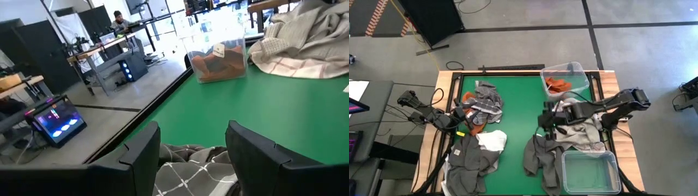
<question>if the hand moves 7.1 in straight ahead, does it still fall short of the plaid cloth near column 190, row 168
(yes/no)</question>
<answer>no</answer>
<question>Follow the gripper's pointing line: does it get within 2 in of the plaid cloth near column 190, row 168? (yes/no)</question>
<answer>no</answer>
